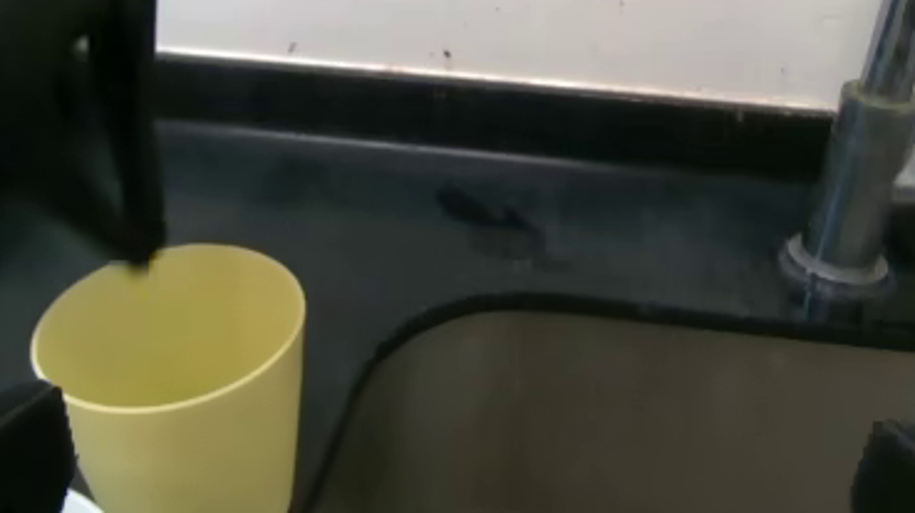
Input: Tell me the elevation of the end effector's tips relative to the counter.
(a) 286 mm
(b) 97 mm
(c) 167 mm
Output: (c) 167 mm
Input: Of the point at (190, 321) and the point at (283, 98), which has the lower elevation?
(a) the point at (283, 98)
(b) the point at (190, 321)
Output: (a) the point at (283, 98)
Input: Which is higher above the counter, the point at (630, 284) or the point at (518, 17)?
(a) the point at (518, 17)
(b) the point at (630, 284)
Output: (a) the point at (518, 17)
